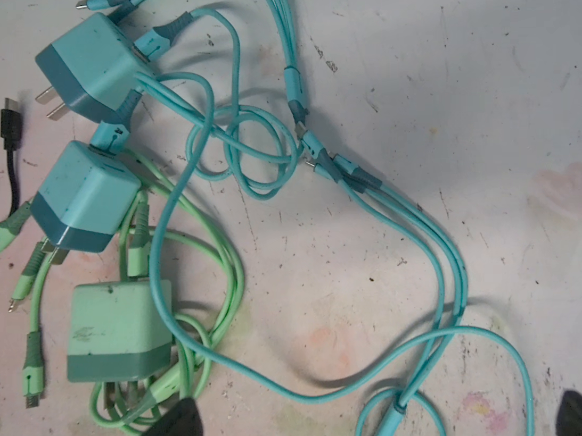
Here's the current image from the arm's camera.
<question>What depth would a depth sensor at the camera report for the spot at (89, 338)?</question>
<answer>208 mm</answer>
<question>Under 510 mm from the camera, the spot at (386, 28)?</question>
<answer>Yes</answer>
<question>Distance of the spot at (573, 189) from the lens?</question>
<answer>183 mm</answer>
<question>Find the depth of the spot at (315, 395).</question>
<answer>210 mm</answer>
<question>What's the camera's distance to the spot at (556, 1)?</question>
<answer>195 mm</answer>
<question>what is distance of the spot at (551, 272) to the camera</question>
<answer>182 mm</answer>
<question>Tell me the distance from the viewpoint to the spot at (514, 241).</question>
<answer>189 mm</answer>
